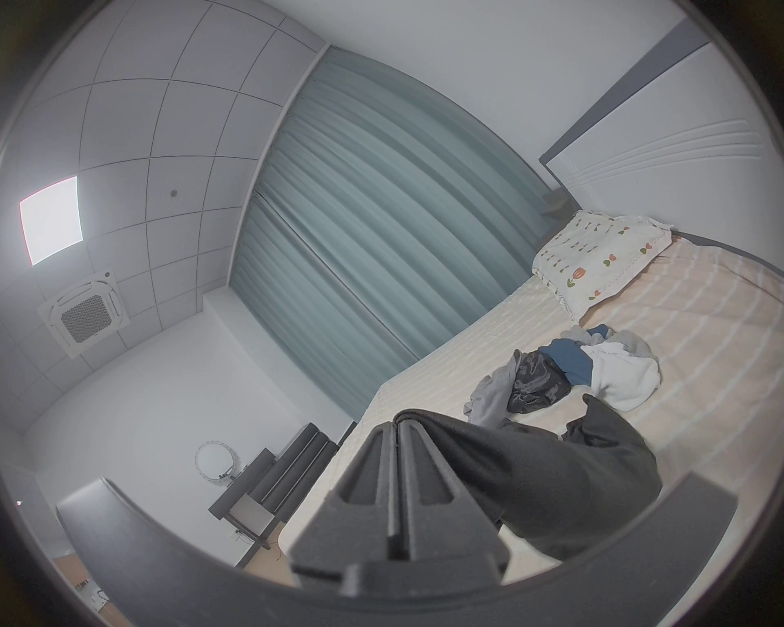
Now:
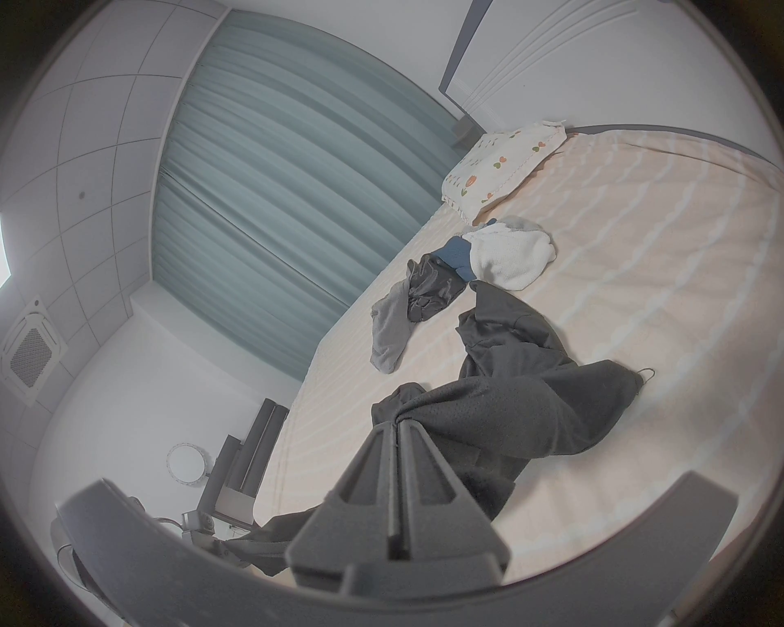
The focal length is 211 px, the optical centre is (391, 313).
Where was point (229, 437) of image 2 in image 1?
[265, 450]
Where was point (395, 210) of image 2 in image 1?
[480, 271]
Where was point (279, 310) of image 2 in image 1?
[346, 344]
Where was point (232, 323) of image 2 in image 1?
[296, 345]
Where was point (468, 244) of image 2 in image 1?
[589, 359]
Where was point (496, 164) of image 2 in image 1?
[606, 262]
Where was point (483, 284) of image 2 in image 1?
[594, 399]
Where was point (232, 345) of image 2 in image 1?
[290, 364]
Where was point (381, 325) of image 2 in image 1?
[483, 413]
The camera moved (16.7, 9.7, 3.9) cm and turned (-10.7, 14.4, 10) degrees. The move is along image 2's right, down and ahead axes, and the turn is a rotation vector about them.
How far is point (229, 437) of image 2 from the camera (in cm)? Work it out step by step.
Same point in image 1: (265, 450)
Lens distortion: too large to triangulate
Depth ≈ 181.2 cm
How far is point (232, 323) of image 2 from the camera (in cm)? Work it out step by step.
Same point in image 1: (296, 345)
Lens distortion: too large to triangulate
Depth ≈ 230.6 cm
